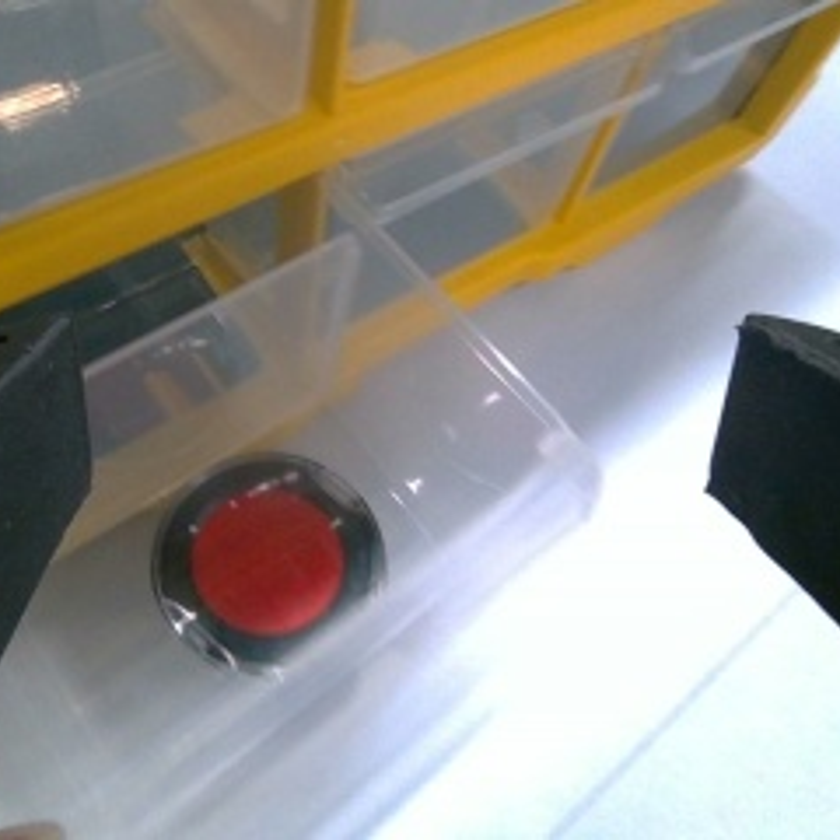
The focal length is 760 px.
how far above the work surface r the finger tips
0.138 m

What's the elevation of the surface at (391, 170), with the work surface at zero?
0.101 m

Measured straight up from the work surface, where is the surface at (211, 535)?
0.036 m

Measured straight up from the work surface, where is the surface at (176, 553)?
0.033 m

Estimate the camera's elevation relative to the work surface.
0.227 m

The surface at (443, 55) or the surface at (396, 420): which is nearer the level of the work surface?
The surface at (396, 420)

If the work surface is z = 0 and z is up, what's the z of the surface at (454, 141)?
0.102 m

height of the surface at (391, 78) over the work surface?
0.121 m

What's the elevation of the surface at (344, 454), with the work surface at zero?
0.000 m

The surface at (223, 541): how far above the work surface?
0.036 m

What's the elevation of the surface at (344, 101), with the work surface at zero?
0.121 m

